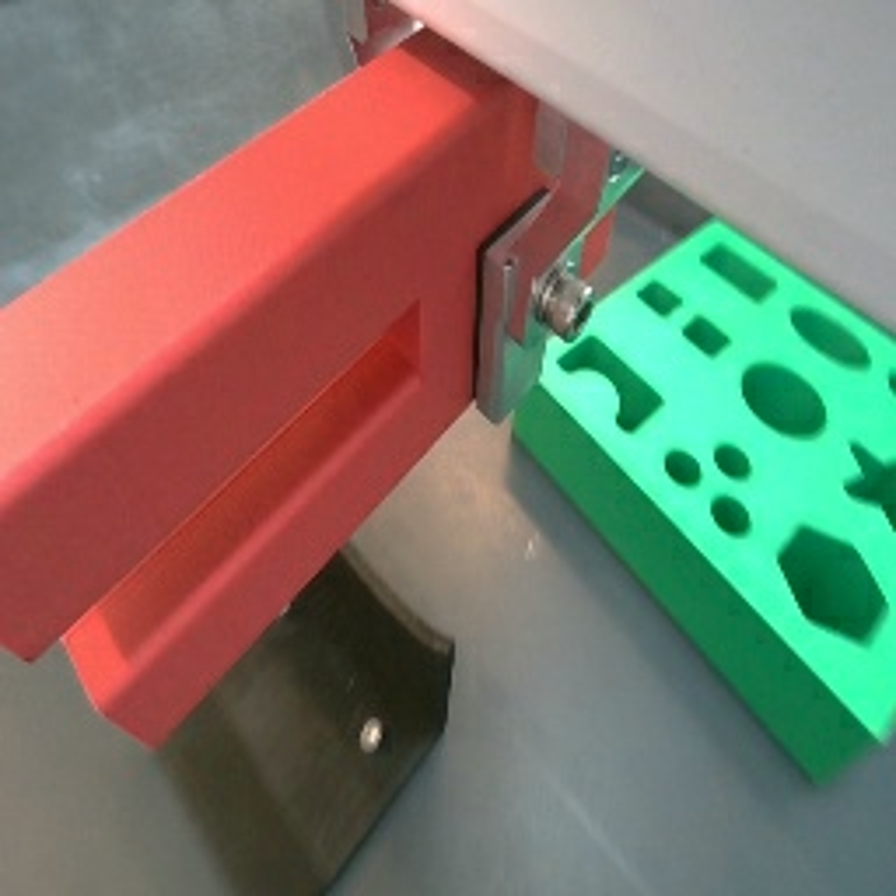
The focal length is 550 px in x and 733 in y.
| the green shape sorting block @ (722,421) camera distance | 333 mm |
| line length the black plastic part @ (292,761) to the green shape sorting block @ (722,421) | 285 mm |
